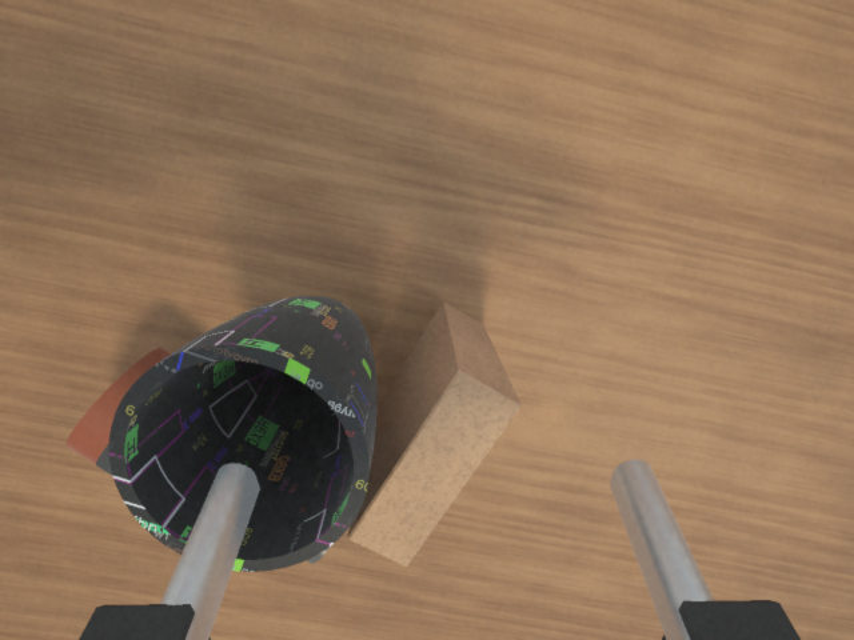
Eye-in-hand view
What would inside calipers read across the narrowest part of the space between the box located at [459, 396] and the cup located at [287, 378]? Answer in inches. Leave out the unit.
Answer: 0.3
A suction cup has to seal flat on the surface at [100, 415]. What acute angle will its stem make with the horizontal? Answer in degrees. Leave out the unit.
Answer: 73
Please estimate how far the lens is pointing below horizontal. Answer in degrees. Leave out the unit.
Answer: 74
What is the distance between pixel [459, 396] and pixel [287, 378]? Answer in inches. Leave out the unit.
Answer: 5.0
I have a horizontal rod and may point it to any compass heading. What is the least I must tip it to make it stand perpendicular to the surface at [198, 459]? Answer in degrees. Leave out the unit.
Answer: 2
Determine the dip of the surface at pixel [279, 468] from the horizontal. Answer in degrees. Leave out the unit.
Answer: 86
